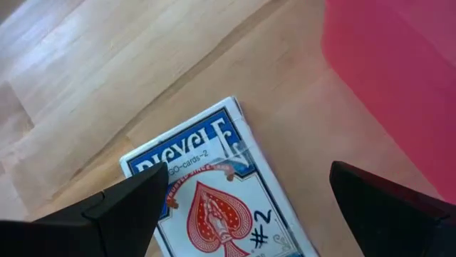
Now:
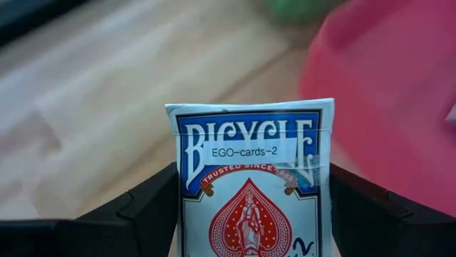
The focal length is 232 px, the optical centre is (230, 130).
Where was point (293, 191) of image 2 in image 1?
moved
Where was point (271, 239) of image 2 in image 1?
moved
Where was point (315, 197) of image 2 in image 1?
moved
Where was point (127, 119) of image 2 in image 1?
[96, 92]
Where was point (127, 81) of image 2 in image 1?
[94, 42]
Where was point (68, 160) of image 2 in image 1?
[41, 140]
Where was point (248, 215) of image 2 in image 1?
moved
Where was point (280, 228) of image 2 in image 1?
moved
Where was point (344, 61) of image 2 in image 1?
out of view
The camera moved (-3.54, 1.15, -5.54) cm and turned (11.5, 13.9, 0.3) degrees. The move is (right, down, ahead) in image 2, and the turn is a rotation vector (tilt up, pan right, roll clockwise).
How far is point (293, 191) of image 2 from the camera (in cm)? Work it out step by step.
In image 1: it moved, so can't triangulate
Estimated depth ~ 8.6 cm
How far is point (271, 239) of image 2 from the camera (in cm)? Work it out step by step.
In image 1: it moved, so can't triangulate
Estimated depth ~ 8.6 cm
